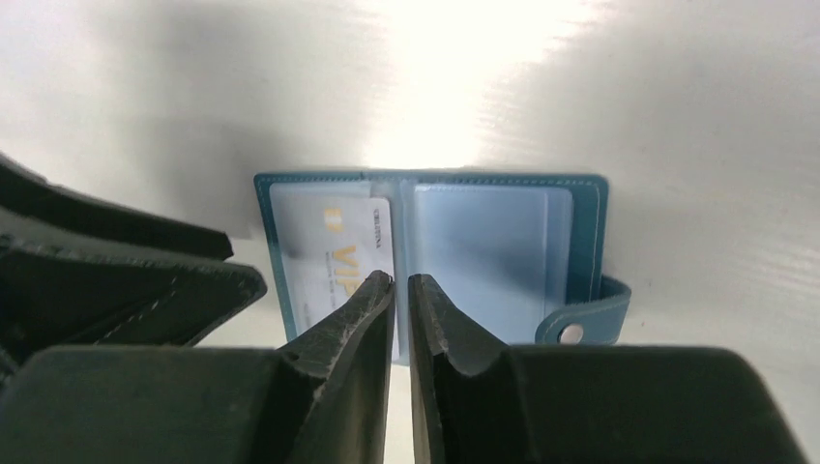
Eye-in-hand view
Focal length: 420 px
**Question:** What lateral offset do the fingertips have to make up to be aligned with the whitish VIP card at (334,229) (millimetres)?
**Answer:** With respect to the gripper tips, the lateral displacement of the whitish VIP card at (334,229) is 32 millimetres to the left.

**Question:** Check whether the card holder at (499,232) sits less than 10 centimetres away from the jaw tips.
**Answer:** Yes.

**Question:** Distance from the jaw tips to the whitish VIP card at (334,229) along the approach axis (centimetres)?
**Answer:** The remaining forward travel before the fingers are even with the whitish VIP card at (334,229) is 4.5 centimetres.

